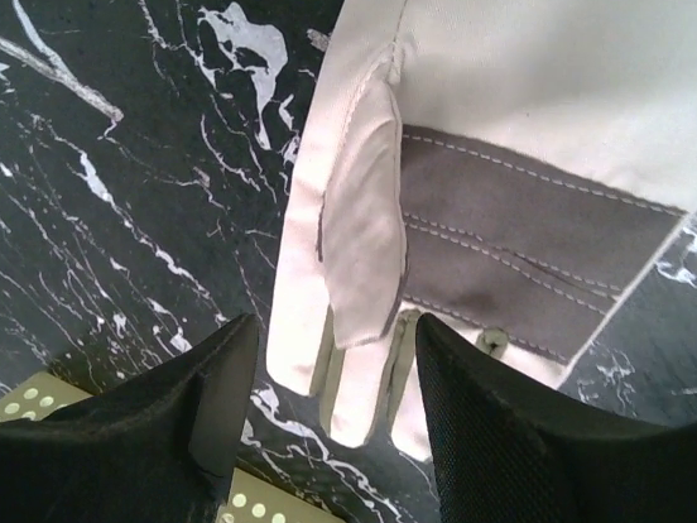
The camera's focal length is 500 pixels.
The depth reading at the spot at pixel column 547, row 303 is 20.0 cm.
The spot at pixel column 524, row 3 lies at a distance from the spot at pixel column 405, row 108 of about 5.0 cm.
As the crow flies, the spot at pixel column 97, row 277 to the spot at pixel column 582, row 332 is 27.0 cm.
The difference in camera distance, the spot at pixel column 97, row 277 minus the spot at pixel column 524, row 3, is 15.4 cm.
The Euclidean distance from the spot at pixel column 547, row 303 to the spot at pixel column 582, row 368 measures 3.6 cm.
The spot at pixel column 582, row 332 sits 20.1 cm from the camera.
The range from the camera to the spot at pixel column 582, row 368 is 21.0 cm.
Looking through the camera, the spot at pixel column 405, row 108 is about 17.9 cm away.
